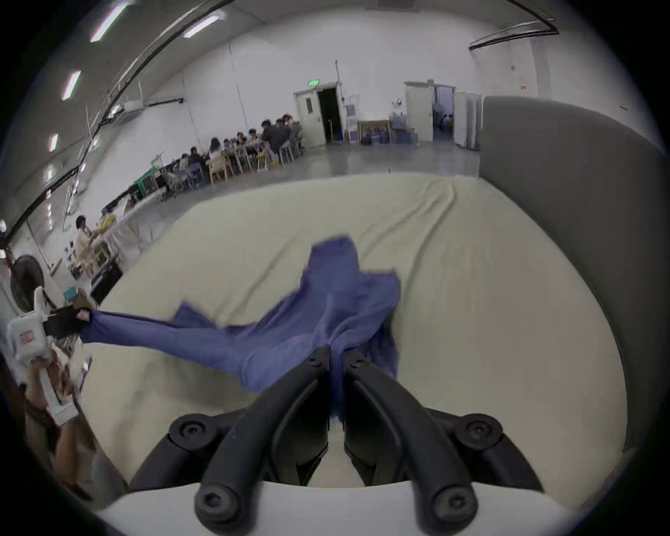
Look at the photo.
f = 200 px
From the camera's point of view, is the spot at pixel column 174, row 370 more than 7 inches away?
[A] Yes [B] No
A
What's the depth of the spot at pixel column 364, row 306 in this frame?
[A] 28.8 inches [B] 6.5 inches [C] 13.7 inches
C
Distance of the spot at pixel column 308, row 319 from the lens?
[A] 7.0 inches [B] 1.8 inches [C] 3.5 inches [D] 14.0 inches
D
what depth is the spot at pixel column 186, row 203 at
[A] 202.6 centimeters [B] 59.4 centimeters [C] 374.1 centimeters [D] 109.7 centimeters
C
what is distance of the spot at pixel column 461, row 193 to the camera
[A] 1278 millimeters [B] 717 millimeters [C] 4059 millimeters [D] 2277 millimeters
B
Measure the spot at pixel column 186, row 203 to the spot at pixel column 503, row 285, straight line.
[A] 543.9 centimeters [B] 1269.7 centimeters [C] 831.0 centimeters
A
